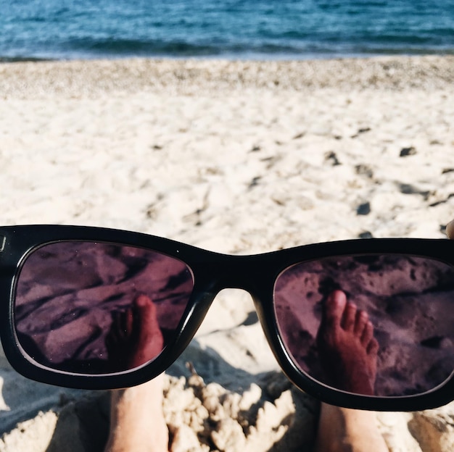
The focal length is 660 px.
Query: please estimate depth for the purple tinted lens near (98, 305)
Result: That's 7.3in.
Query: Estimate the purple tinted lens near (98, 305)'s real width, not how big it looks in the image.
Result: Just about 1.9in.
